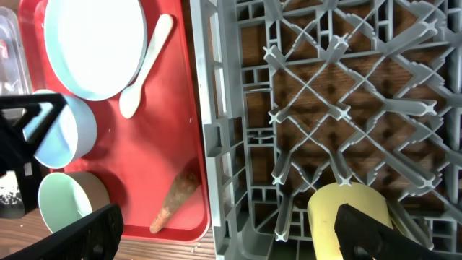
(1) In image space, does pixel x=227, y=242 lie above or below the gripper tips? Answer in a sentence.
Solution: In the photo, pixel x=227, y=242 is below the gripper tips.
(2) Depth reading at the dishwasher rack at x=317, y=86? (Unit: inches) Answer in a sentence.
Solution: From the viewpoint of this photo, the dishwasher rack at x=317, y=86 is 10.2 inches away.
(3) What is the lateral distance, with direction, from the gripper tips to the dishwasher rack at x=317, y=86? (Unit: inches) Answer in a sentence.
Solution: The side-to-side move that centers the gripper on the dishwasher rack at x=317, y=86 is 3.8 inches right.
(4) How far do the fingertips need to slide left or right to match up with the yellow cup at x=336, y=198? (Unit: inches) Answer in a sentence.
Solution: To line the gripper up with the yellow cup at x=336, y=198, it needs to move 3.9 inches right.
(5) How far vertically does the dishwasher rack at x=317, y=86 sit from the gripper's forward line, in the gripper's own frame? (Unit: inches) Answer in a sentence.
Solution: In end-effector coordinates, the vertical delta from the gripper's pointing axis to the dishwasher rack at x=317, y=86 is 0.3 inches up.
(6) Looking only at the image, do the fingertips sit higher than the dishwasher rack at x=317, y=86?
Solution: No.
